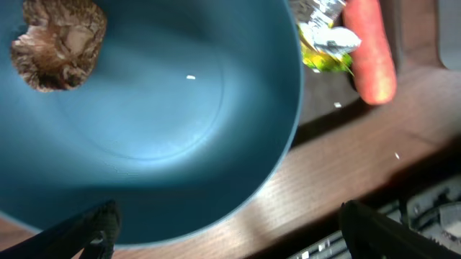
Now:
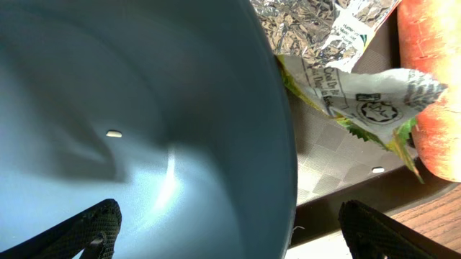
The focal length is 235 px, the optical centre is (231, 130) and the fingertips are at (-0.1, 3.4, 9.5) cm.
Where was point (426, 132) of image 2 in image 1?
[360, 76]
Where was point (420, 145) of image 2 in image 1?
[358, 85]
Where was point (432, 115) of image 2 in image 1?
[362, 66]
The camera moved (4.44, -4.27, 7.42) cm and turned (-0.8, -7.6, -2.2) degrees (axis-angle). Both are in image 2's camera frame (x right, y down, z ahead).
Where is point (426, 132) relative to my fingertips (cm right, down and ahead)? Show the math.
Same point in image 1: (360, 76)
Lens distortion: small
Without the rotation = (360, 76) rotated by (0.8, 7.6, 2.2) degrees = (407, 74)
Disparity in y = 74 - 132 = -58 px
Pixels from centre = 74 - 130 = -56 px
Depth = (focal length * move down - pixels from centre * move ahead) / disparity = (235 * (-4.27) - (-56) * 7.42) / (-58) = (-1003.45 - (-415.52)) / (-58) = -587.93 / (-58) = 10.1 cm
Right of the camera = (x - centre x) * depth / focal length = (426 - 231) * 10.1 / 235 = 8.4 cm
Down from the camera = (y - centre y) * depth / focal length = (132 - 130) * 10.1 / 235 = 0.1 cm
Offset = (right, down, depth) - fingertips = (8.4, 0.1, 10.1) - (-0.1, 3.4, 9.5) = (8.5, -3.3, 0.6) cm
Between the fingers? no
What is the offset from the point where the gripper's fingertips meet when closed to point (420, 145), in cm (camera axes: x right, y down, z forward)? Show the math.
Same point in image 1: (358, 85)
Lens distortion: small
Without the rotation = (358, 85) rotated by (0.8, 7.6, 2.2) degrees = (404, 83)
Disparity in y = 83 - 145 = -62 px
Pixels from centre = 83 - 130 = -47 px
Depth = (focal length * move down - pixels from centre * move ahead) / disparity = (235 * (-4.27) - (-47) * 7.42) / (-62) = (-1003.45 - (-348.74)) / (-62) = -654.71 / (-62) = 10.6 cm
Right of the camera = (x - centre x) * depth / focal length = (420 - 231) * 10.6 / 235 = 8.5 cm
Down from the camera = (y - centre y) * depth / focal length = (145 - 130) * 10.6 / 235 = 0.7 cm
Offset = (right, down, depth) - fingertips = (8.5, 0.7, 10.6) - (-0.1, 3.4, 9.5) = (8.6, -2.7, 1.1) cm
Between the fingers? no
